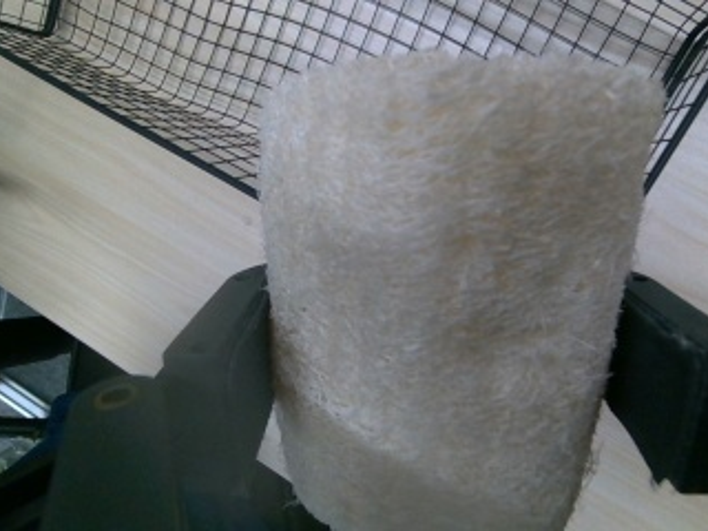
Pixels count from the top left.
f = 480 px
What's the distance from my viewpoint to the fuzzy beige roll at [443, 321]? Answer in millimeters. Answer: 63 millimeters
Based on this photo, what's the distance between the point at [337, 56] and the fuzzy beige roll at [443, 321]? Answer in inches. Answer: 9.6 inches
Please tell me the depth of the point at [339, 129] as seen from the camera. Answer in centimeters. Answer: 5.9 centimeters
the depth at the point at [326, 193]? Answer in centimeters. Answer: 6.3 centimeters
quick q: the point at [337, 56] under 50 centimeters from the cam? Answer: yes
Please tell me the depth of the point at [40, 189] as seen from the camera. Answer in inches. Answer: 14.7 inches
